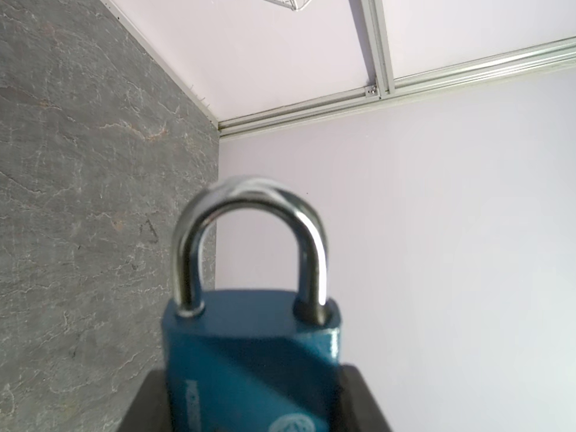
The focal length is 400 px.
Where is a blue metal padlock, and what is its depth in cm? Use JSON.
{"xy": [250, 346], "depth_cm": 7.8}
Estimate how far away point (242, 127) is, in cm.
96.3
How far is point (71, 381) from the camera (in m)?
0.45
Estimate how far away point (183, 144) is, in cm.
77.8
